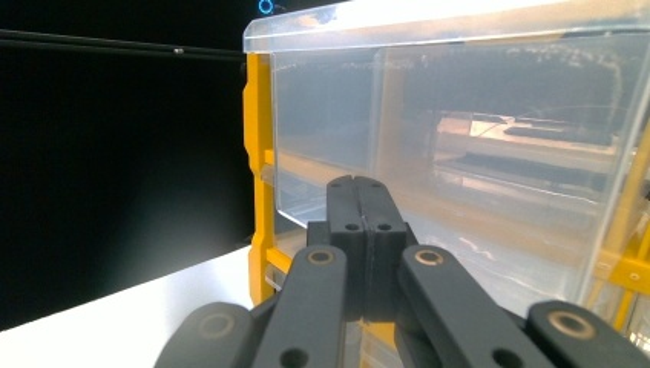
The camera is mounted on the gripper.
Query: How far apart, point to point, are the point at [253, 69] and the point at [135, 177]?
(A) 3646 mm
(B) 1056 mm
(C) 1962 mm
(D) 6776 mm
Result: (B)
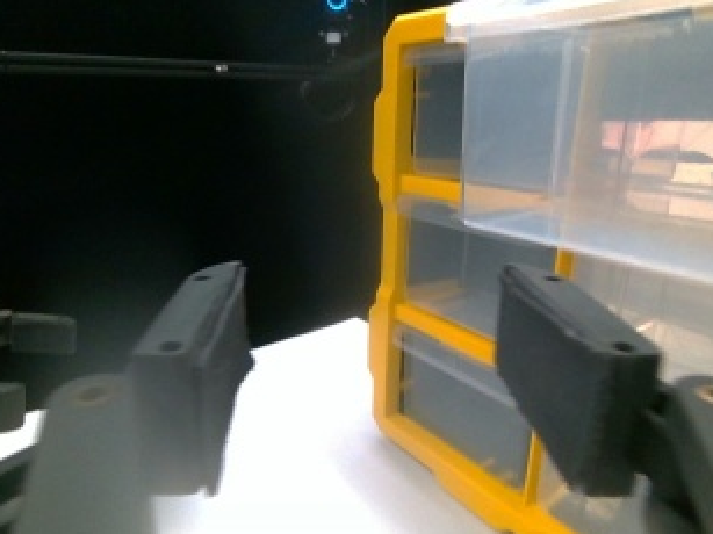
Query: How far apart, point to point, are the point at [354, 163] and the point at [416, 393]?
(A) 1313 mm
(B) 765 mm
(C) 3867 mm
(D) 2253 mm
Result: (A)
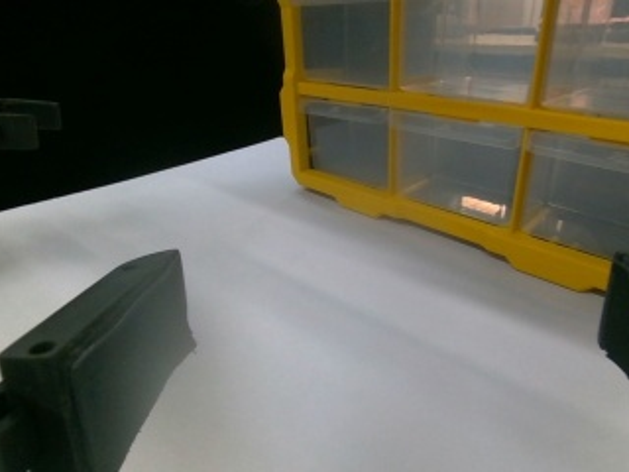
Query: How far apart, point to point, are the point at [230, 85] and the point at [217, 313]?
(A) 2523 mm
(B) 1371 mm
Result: (B)
